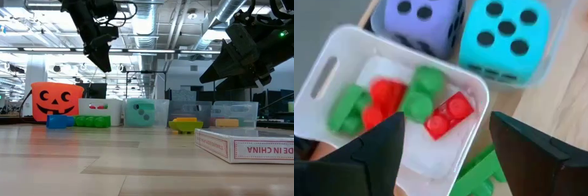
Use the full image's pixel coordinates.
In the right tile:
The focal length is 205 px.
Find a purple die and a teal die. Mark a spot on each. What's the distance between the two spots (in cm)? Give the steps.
Purple die: pixel (421, 9), depth ≈ 21.9 cm
Teal die: pixel (505, 30), depth ≈ 19.7 cm
Offset across the image ≈ 8.9 cm
Depth offset = 21.9 - 19.7 = 2.2 cm
Straight-line distance = √(offset across the image² + depth offset²) = √(8.9² + 2.2²) = 9.2 cm
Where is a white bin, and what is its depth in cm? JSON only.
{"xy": [324, 78], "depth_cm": 25.8}
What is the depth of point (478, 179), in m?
0.227
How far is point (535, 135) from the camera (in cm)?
7.7
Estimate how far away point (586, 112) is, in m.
0.247
